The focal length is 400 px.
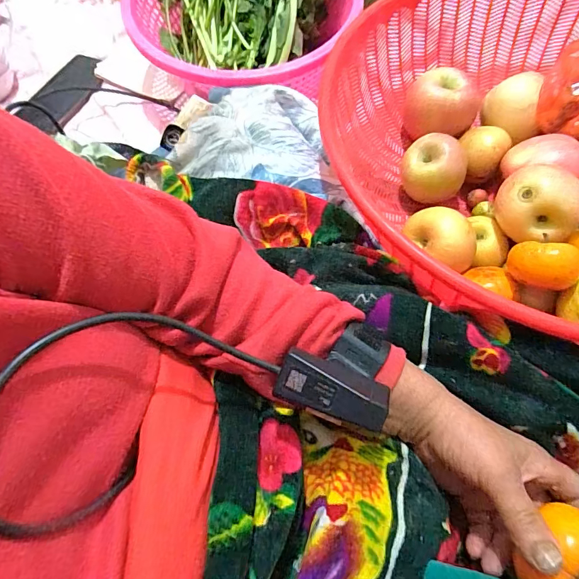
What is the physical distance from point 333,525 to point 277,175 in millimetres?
310

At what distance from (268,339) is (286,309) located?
0.024 m

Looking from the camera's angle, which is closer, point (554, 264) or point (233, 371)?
point (233, 371)

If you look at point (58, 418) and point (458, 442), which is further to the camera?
point (458, 442)

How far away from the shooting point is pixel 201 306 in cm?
27.2

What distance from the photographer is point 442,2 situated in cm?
51.9

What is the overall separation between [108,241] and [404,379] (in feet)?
0.681

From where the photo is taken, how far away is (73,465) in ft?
0.687

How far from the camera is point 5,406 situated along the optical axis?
18.9cm

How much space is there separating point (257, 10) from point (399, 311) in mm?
502

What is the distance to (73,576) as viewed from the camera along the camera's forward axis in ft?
0.651

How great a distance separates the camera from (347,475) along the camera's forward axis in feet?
0.882

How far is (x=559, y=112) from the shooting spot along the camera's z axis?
45.2 cm

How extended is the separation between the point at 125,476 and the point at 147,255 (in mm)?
127

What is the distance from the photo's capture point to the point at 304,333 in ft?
0.906

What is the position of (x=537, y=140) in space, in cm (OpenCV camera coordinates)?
(30.4, -18.2, 45.3)

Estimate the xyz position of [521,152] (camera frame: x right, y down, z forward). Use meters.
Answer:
(0.285, -0.168, 0.457)

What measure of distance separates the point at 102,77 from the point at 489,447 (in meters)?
0.703

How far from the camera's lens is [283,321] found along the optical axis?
277mm

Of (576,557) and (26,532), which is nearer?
(26,532)

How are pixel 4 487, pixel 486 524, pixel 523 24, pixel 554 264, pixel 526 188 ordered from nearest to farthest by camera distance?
pixel 4 487 → pixel 486 524 → pixel 554 264 → pixel 526 188 → pixel 523 24

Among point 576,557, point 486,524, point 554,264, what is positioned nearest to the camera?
point 576,557

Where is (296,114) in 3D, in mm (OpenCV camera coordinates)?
(11, -206, 465)
